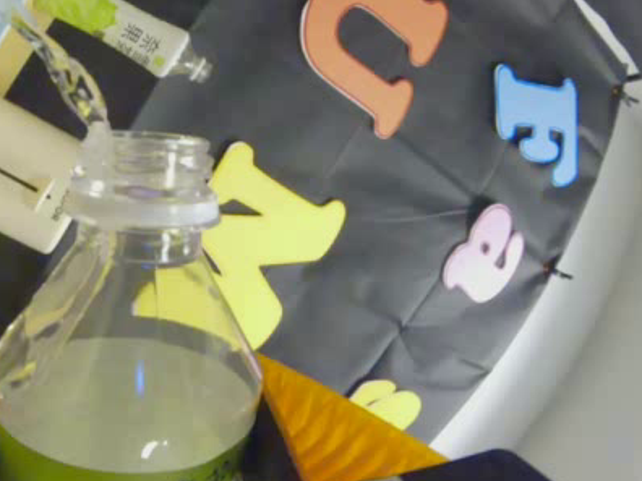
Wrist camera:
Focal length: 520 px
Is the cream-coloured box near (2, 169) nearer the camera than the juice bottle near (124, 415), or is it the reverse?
The juice bottle, it seems.
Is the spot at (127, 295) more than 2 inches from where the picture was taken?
yes
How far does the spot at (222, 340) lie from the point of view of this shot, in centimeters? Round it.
I'd estimate 11 centimeters.
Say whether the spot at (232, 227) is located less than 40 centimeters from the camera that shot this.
no
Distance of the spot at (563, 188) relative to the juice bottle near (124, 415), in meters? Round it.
About 1.35 meters, straight-line.
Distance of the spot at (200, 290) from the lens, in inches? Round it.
I'd say 4 inches.
